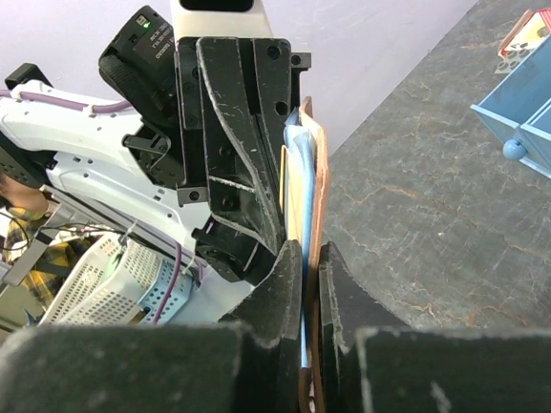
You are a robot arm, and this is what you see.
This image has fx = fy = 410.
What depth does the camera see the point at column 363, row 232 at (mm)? approx. 516 mm
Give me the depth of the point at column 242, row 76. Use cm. approx. 22.2 cm
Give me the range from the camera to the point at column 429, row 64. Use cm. approx. 64.9 cm
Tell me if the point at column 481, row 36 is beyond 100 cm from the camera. no
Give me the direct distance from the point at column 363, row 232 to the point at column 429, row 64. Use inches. approx. 12.9 in
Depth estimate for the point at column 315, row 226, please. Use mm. approx. 126 mm
